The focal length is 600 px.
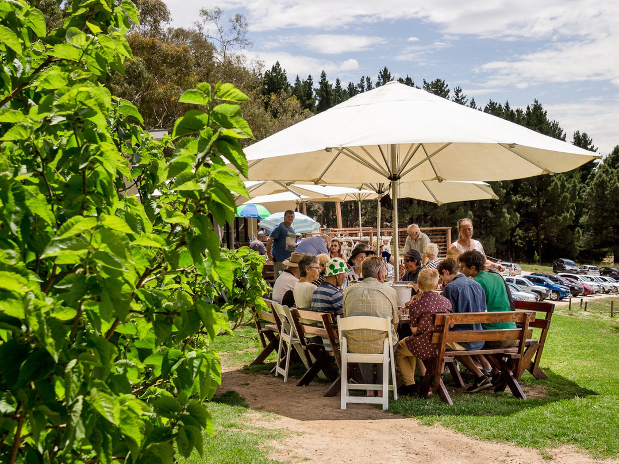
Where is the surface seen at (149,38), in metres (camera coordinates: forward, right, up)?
(32.19, -8.54, 10.37)

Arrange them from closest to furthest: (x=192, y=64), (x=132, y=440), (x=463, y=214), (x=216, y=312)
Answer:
(x=132, y=440) → (x=216, y=312) → (x=192, y=64) → (x=463, y=214)

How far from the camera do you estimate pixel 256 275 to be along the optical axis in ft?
14.1

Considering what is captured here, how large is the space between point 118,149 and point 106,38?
693mm

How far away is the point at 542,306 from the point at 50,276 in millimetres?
6883

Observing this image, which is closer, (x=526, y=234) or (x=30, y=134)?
(x=30, y=134)

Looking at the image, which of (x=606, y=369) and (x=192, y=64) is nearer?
(x=606, y=369)

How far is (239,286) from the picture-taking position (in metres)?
4.66

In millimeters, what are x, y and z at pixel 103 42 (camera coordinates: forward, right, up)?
(1747, -597, 551)

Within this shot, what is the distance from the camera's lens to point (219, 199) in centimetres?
141

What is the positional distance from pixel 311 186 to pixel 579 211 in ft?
201

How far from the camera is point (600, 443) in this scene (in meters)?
4.78

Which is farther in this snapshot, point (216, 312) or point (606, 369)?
point (606, 369)

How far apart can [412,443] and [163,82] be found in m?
30.4

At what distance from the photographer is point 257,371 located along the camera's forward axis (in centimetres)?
747

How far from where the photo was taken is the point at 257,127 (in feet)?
121

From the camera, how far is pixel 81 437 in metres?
1.12

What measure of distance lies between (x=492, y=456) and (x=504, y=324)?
2.28m

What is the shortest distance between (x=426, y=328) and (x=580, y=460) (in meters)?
1.88

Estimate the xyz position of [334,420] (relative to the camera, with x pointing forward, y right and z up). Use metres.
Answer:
(5.41, 0.22, -1.69)

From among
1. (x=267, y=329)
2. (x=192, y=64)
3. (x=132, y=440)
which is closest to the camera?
(x=132, y=440)

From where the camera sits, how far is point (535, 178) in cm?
6077

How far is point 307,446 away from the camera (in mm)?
4691
